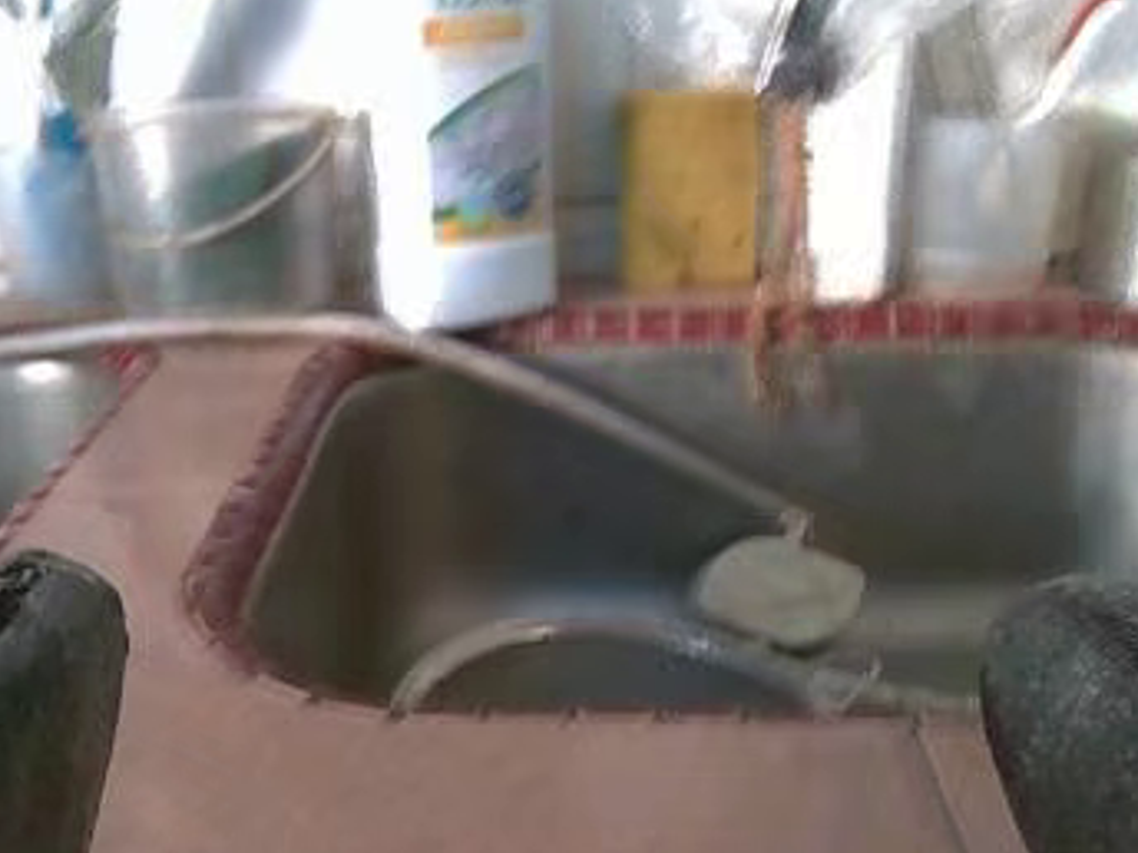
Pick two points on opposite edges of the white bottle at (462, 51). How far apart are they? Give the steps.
Actual size: about 6.7 cm
Edges: (388, 51), (550, 51)
Size in pixels = 550 - 388 = 162 px
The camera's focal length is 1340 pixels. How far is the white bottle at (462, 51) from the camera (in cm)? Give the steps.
Distance = focal length * actual size / size in pixels = 1340 * 6.7 / 162 = 55.4 cm
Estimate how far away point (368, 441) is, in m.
0.56
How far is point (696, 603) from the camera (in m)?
0.60
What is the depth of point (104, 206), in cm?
57.7
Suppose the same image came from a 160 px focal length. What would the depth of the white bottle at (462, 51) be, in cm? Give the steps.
Distance = focal length * actual size / size in pixels = 160 * 6.7 / 162 = 6.6 cm
